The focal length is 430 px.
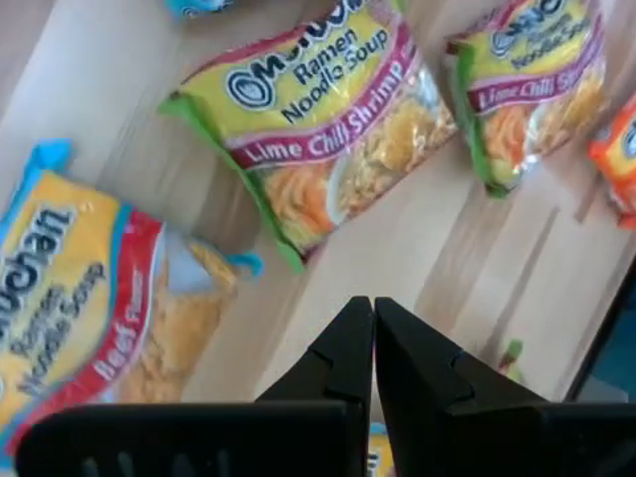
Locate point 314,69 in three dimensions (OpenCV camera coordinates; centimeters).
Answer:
(-0.1, -7.5, 19.1)

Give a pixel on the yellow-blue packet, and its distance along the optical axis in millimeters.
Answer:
(51, 318), 186 millimeters

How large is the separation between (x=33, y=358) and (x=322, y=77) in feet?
0.577

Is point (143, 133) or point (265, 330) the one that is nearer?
point (143, 133)

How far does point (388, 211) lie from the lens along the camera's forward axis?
0.286 meters

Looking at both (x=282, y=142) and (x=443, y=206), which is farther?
(x=443, y=206)

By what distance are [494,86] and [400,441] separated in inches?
9.26

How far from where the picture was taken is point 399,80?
216 millimetres

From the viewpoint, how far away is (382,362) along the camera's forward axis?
91mm

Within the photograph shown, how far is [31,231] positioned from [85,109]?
0.064 metres

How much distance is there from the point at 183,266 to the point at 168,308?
0.020 m

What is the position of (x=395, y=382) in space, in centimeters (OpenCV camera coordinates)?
(1.5, 2.8, 8.2)

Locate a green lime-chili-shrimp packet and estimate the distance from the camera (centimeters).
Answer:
[317,119], 19.8 centimeters

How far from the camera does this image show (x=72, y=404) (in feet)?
0.625

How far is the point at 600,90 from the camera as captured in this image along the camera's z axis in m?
0.294

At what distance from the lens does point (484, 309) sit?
1.125 feet

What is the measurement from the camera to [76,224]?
184mm

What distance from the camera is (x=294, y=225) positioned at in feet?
0.731

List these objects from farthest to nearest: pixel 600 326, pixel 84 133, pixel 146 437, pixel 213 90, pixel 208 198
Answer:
pixel 600 326 > pixel 208 198 > pixel 84 133 > pixel 213 90 > pixel 146 437
